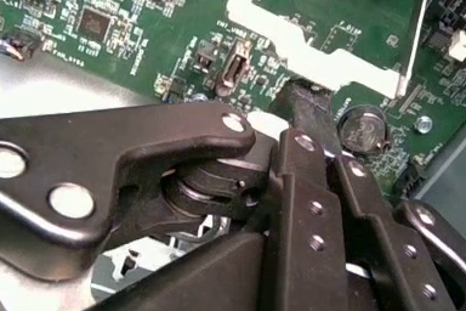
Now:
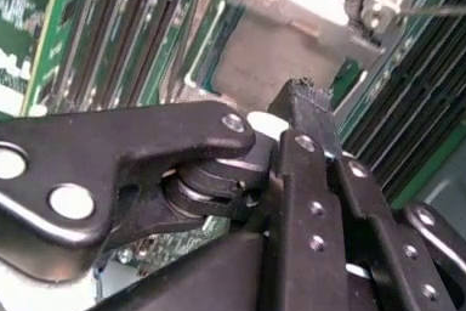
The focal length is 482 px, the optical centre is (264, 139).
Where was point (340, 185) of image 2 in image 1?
on the gripper
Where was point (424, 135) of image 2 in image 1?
out of view
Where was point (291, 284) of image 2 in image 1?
on the gripper
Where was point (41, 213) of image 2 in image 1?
on the gripper
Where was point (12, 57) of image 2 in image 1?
out of view
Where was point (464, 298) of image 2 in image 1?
on the gripper
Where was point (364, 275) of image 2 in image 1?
on the gripper
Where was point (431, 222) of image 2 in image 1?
on the gripper
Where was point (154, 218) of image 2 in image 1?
on the gripper
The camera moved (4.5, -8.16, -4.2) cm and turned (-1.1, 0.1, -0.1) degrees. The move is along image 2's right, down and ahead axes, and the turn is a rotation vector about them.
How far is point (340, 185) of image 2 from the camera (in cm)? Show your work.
In image 1: it moves with the camera, so can't triangulate
Depth ≈ 11.7 cm
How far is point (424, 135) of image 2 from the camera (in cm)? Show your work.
In image 1: out of view, so can't triangulate
Depth ≈ 20.9 cm
